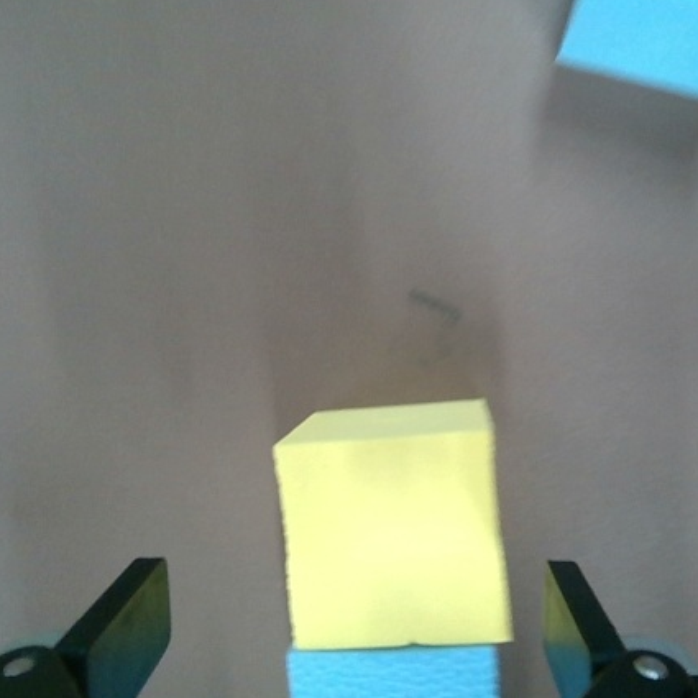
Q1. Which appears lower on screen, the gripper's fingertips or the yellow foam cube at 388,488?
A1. the gripper's fingertips

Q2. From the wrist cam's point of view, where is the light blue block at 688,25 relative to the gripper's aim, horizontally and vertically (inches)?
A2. right by 3.6; up by 6.0

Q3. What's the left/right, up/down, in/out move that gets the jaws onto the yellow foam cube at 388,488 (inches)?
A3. right by 0.3; up by 1.0; forward by 0.5

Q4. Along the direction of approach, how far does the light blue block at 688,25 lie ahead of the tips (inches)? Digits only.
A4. 1.0

